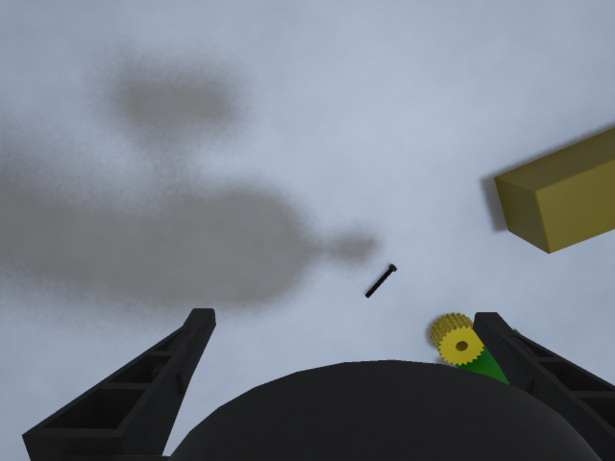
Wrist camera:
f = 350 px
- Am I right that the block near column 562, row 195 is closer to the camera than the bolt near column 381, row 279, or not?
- yes
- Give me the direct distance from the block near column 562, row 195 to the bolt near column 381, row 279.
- Straight line: 9.2 cm.
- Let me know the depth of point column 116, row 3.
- Somewhere near 15.4 cm.
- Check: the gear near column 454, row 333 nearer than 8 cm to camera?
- no
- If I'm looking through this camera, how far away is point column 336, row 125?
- Roughly 17.1 cm.
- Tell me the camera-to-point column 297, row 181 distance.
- It's 18.0 cm away.
